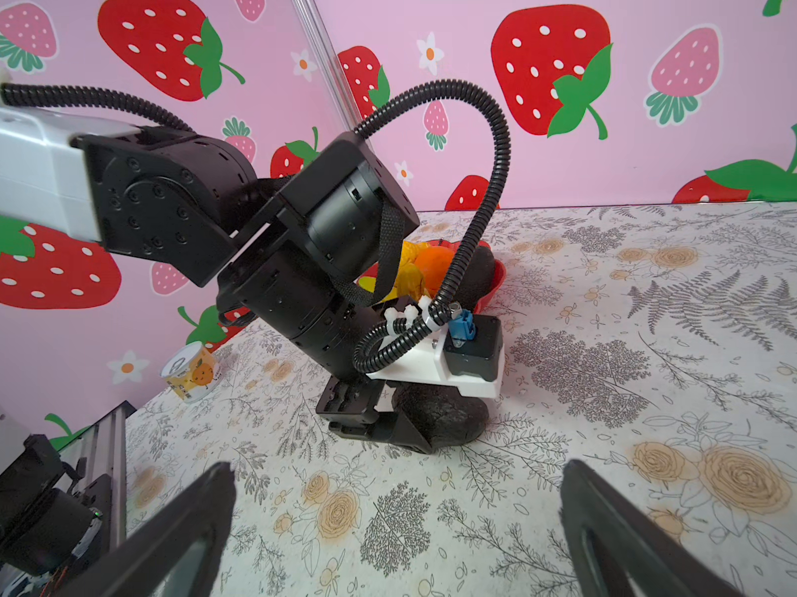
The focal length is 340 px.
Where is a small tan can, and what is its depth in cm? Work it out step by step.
Position in the image: (190, 374)
Edges: (176, 354), (210, 392)
Span in pixels = √((210 - 176)² + (392 - 354)²) = 51 px
Physical span ≈ 8.2 cm
Depth = focal length · physical span / span in pixels = 340 · 8.2 / 51 = 54.7 cm
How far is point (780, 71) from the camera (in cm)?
35.1
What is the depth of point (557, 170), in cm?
57.6
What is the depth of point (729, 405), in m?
0.240
